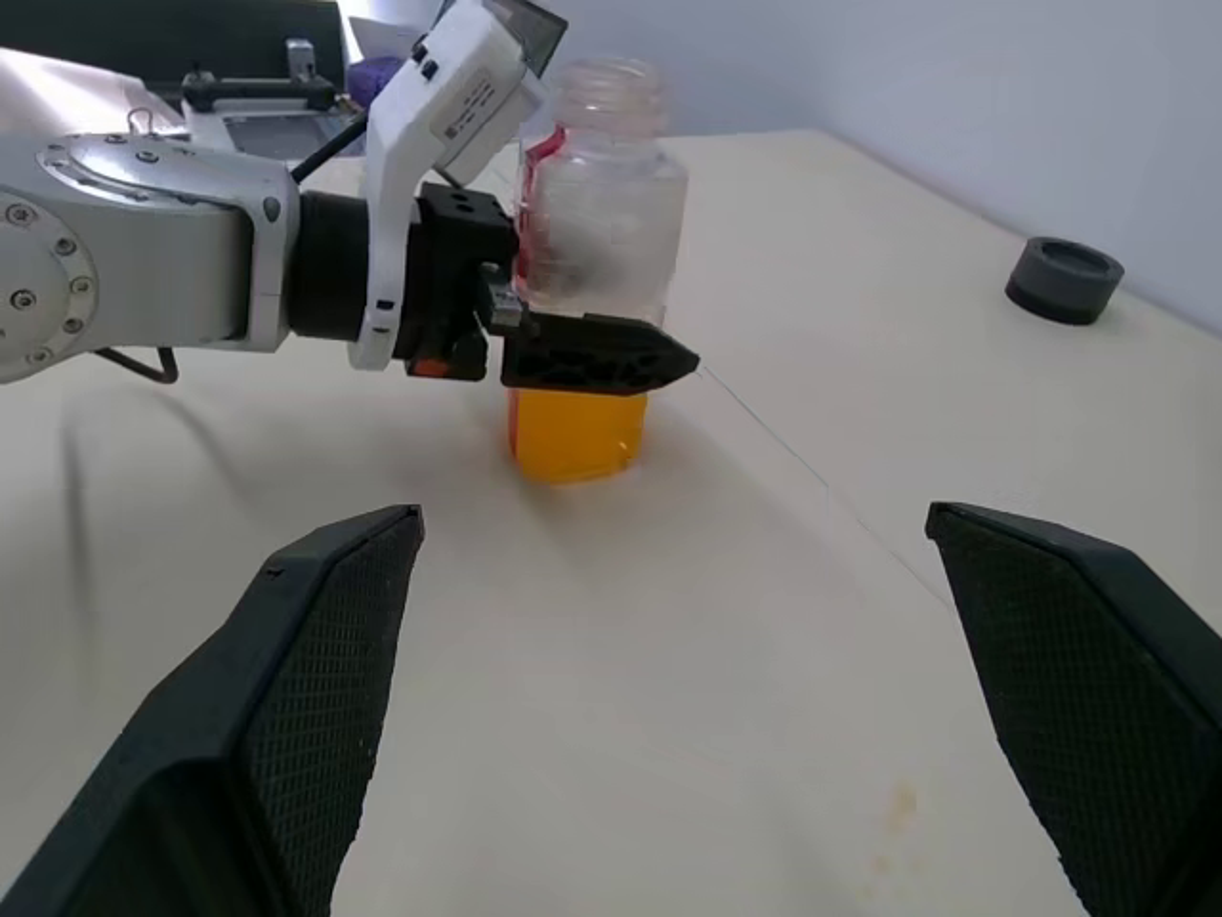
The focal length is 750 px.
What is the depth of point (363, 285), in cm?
24.3
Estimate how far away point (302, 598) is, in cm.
7.0
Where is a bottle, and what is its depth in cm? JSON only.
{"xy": [600, 186], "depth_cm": 23.7}
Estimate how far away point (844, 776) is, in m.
0.231
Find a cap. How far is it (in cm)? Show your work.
Location: (1062, 281)
Edge pixels: (1019, 258), (1106, 302)
Apparent size = sqrt((1106 - 1019)^2 + (302 - 258)^2) = 97 px
Physical size ≈ 6.0 cm
Distance from the camera = focal length * physical size / apparent size = 750 * 6.0 / 97 = 46.4 cm
